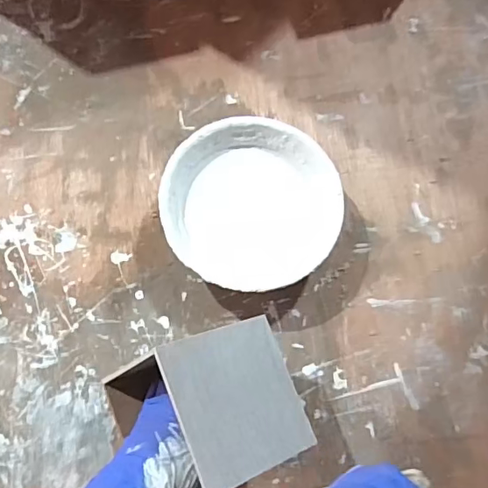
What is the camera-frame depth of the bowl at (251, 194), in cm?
51.5
